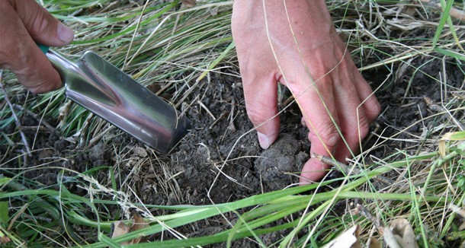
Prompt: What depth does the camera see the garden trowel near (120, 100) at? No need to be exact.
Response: Estimated at 71cm.

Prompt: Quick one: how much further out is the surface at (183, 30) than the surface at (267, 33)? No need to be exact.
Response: The gap is 15cm.

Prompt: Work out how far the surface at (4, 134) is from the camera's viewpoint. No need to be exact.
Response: Around 76cm.

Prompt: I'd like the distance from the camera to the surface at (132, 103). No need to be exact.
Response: Roughly 71cm from the viewpoint.

